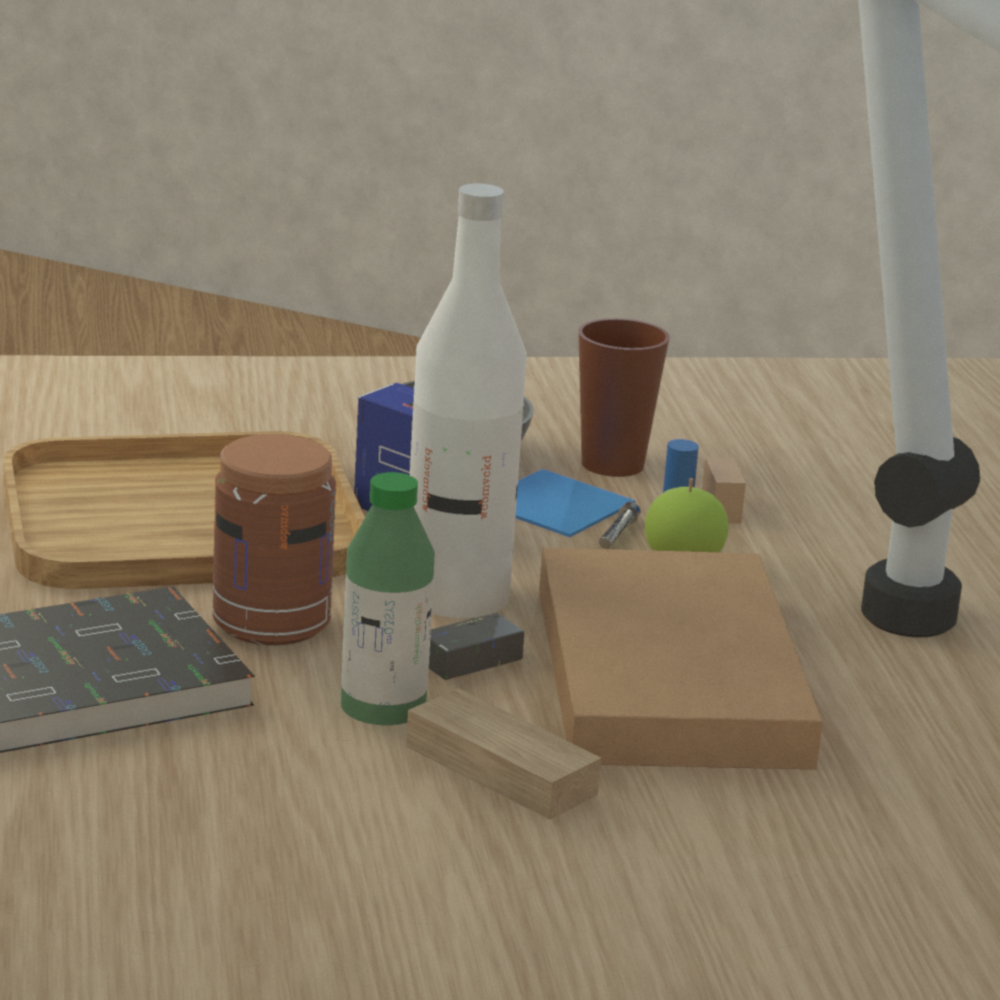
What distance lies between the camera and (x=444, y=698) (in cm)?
164.4

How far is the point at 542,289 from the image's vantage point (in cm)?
483.8

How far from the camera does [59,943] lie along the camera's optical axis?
1.410 m

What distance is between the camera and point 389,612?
1.629m

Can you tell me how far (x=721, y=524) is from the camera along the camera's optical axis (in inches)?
74.50

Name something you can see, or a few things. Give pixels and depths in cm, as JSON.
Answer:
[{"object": "block", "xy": [725, 485], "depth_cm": 198.1}]

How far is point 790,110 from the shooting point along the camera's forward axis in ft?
14.827

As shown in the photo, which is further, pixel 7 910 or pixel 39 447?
pixel 39 447

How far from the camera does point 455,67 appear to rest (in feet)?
15.594

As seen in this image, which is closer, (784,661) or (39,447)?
(784,661)

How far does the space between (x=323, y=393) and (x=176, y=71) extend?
2937mm

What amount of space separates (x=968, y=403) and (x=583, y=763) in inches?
32.24

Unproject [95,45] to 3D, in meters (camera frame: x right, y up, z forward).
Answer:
(-0.793, 0.891, 5.052)

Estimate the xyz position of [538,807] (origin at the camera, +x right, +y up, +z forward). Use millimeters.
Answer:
(23, -187, 1568)

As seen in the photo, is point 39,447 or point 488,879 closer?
point 488,879

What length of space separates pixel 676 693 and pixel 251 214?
3510 millimetres

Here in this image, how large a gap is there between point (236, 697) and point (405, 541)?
0.158 metres

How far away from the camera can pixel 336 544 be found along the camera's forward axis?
1906 mm
